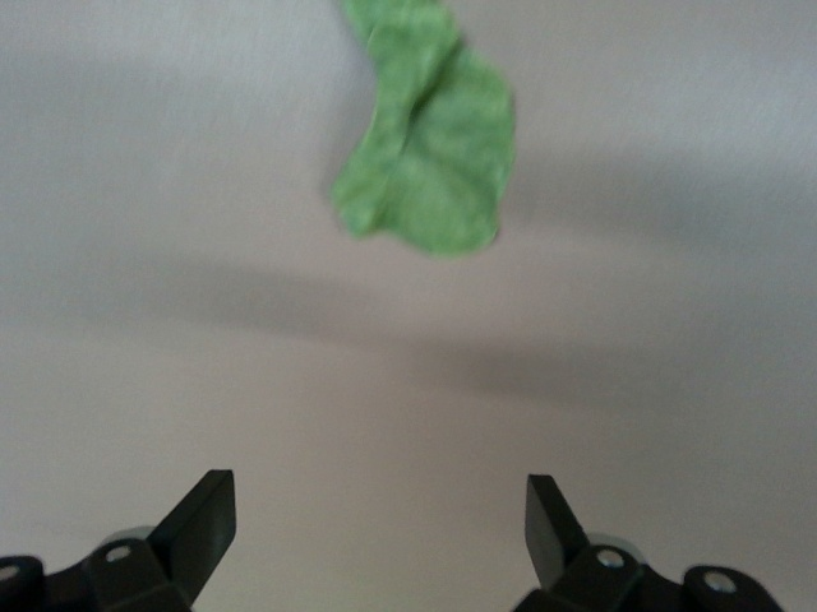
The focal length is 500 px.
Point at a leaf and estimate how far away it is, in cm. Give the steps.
Location: (432, 145)
Opposite edges: (369, 124), (513, 130)
Apparent size = √((513 − 369)² + (130 − 124)²) = 144 px
Actual size ≈ 6.5 cm
Distance from the camera = focal length × actual size / apparent size = 500 × 6.5 / 144 = 22.6 cm
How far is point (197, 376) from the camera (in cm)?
30.1
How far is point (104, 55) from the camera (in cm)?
23.6
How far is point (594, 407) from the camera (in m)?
0.285
